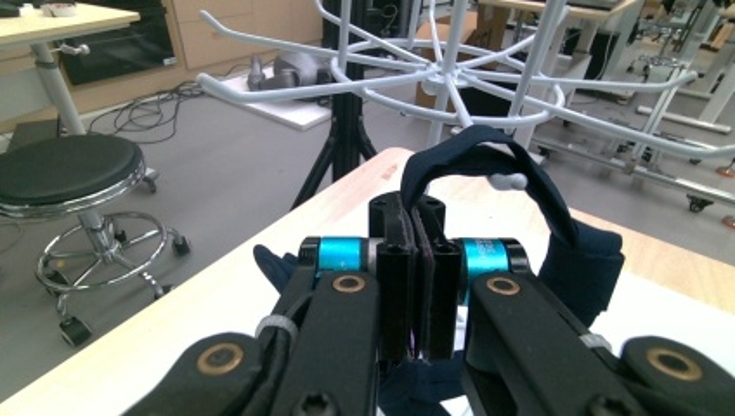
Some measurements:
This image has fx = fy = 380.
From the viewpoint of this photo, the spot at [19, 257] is 118 centimeters away.
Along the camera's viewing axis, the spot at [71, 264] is 111 centimeters out.
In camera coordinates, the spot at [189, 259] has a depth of 122 centimeters.
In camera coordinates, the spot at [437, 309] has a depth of 8 centimeters.
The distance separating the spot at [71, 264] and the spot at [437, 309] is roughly 137 centimeters.
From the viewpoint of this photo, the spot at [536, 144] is 194 centimeters away.
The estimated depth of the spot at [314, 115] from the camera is 211 centimeters.
